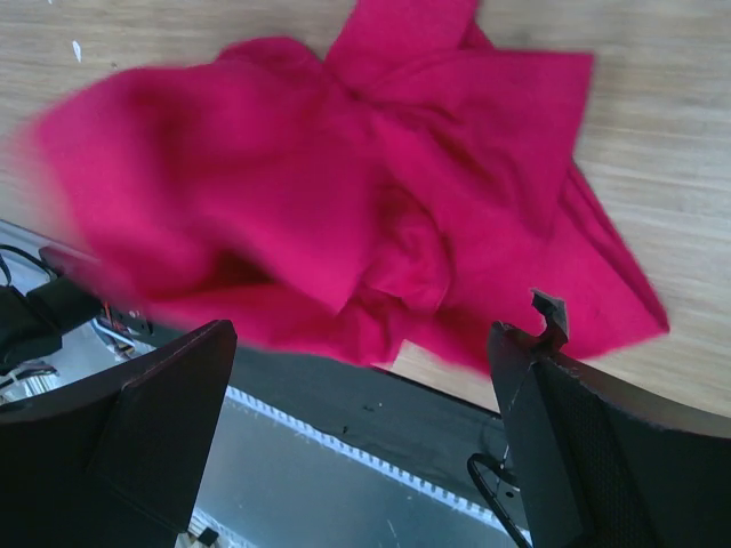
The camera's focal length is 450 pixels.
[INFO] lens-to-spot at (642, 355) distance: 25.3 centimeters.
[INFO] the spot at (191, 82) depth: 22.2 centimeters.
[INFO] 3D distance between the spot at (400, 169) and the crumpled magenta-pink t-shirt at (366, 206): 2.8 centimeters.
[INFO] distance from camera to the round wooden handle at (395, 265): No round wooden handle visible.
